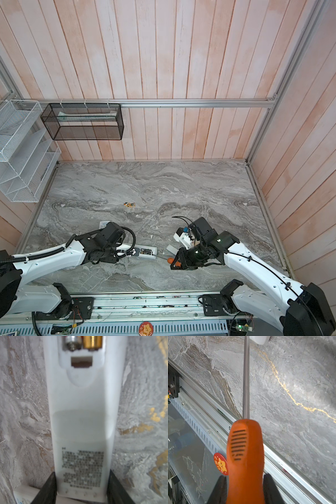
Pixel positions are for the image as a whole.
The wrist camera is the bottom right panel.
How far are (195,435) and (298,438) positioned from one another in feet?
0.933

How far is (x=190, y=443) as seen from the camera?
410mm

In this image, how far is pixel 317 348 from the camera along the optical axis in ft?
0.416

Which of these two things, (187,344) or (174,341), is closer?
(187,344)

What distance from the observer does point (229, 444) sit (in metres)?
0.085

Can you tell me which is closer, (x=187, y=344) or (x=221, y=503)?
(x=221, y=503)

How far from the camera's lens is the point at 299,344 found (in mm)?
134

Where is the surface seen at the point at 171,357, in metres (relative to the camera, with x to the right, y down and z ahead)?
(-0.203, -0.147, 0.329)

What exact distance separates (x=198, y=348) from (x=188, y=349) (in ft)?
0.133

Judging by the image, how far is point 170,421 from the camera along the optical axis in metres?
0.483

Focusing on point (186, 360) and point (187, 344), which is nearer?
point (187, 344)

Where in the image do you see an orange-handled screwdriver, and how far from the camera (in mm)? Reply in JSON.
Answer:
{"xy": [244, 448], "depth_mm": 80}

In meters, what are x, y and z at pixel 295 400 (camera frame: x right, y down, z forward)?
(0.047, -0.021, 0.158)

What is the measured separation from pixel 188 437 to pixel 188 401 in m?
0.121

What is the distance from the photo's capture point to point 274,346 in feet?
0.496

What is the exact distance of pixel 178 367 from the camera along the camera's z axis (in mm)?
319

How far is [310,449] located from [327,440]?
22 mm

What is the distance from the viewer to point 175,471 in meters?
0.638
